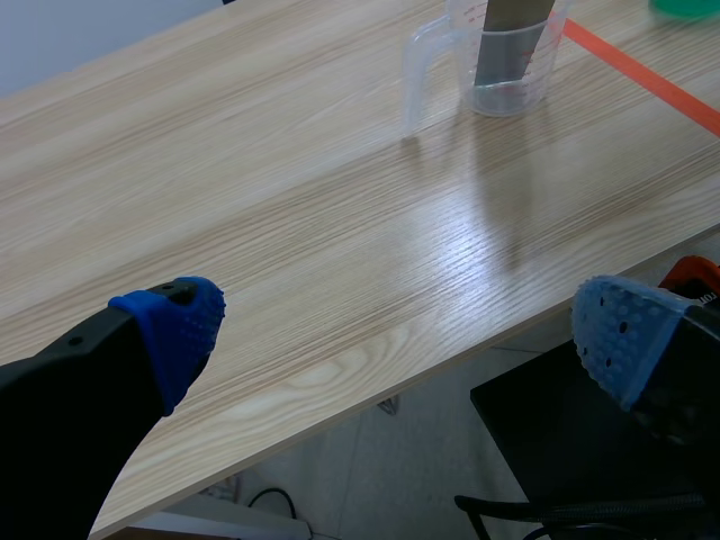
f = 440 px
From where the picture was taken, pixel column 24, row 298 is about 0.38 meters away.
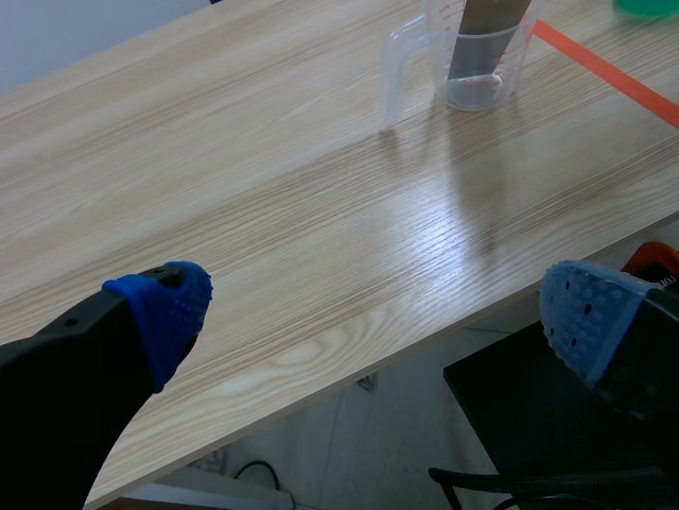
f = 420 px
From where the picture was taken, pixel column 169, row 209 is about 0.39 meters away.
